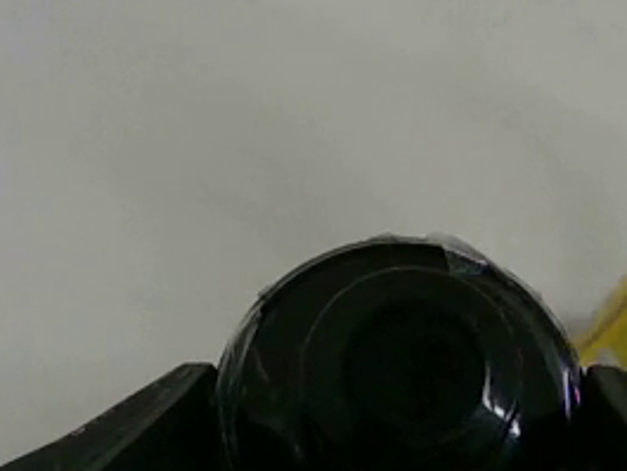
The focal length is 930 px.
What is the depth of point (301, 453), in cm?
12.9
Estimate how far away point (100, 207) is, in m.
0.337
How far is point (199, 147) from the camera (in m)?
0.351
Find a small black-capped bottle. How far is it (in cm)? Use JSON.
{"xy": [403, 467], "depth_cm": 12.6}
